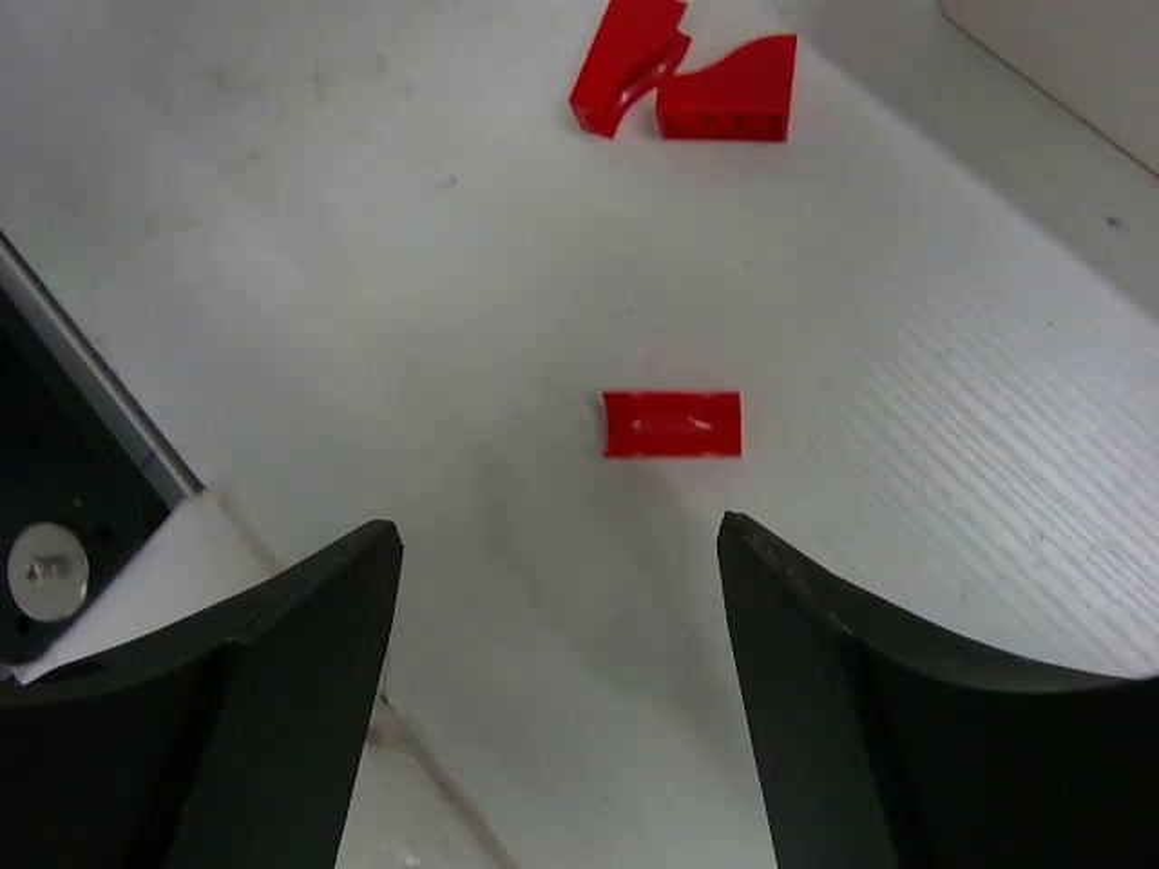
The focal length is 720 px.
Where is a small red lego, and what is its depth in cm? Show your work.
Location: (737, 98)
Edge pixels: (660, 85), (792, 88)
Size in the image = sqrt((792 - 660)**2 + (88 - 85)**2) = 132 px
True size ~ 3.1 cm
Depth = focal length * true size / size in the image = 720 * 3.1 / 132 = 16.9 cm
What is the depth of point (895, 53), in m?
0.173
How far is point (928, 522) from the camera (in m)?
0.166
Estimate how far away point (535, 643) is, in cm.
18.7
